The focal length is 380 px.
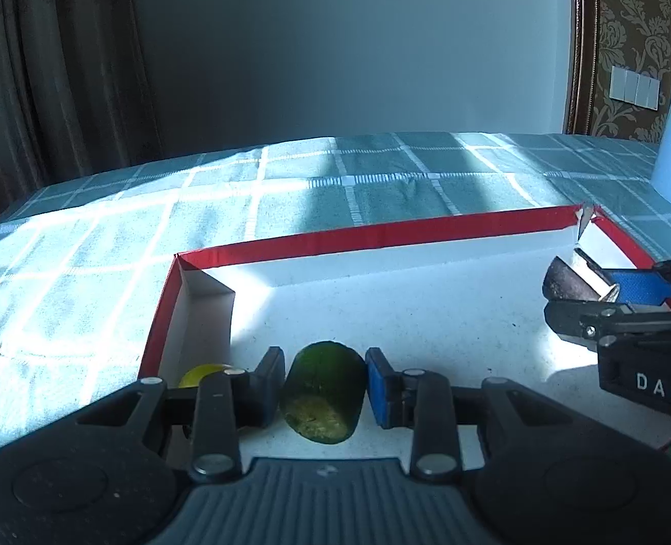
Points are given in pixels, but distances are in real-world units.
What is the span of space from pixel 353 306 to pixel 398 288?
0.03 meters

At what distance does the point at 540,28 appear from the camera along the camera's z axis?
745 mm

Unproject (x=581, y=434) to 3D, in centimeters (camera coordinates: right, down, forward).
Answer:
(5.1, 3.4, 6.1)

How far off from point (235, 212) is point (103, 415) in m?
0.29

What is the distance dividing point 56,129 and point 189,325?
804 mm

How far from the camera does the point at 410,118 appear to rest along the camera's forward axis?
990 millimetres

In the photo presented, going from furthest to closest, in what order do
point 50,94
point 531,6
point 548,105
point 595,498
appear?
point 548,105
point 531,6
point 50,94
point 595,498

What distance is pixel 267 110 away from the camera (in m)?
1.02

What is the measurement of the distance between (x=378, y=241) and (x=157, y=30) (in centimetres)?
110.4

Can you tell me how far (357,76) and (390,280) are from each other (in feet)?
2.86

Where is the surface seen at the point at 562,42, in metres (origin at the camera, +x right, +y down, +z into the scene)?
(0.592, -0.587, 0.718)

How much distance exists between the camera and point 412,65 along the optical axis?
895 millimetres

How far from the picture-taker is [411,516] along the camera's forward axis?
0.05 meters

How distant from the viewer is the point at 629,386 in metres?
0.10

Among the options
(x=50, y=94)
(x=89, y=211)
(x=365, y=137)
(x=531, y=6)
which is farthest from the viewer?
(x=531, y=6)

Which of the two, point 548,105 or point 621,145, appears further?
point 548,105

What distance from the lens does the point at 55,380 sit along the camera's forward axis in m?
0.18

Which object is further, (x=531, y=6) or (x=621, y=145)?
(x=531, y=6)

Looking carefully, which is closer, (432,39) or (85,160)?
(85,160)

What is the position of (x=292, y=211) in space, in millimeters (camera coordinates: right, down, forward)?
(-39, -56, 342)

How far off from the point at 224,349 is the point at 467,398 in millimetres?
153

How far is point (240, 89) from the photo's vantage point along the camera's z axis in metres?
0.99

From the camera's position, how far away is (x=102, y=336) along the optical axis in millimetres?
218
